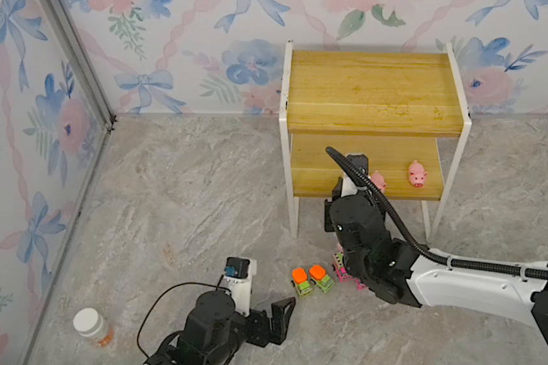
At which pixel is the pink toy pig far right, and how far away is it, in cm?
(417, 172), 88.2 cm
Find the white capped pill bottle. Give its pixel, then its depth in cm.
(89, 322), 81.9 cm
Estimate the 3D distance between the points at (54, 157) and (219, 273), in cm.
44.7
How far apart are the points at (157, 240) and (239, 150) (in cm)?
28.9
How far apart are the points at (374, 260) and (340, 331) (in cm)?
27.8
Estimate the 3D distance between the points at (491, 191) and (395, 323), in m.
0.392
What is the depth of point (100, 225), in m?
1.028
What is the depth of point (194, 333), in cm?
66.3
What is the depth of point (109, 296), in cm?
93.2
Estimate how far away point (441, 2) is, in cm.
101.3
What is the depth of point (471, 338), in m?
0.882
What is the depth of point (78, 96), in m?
1.143
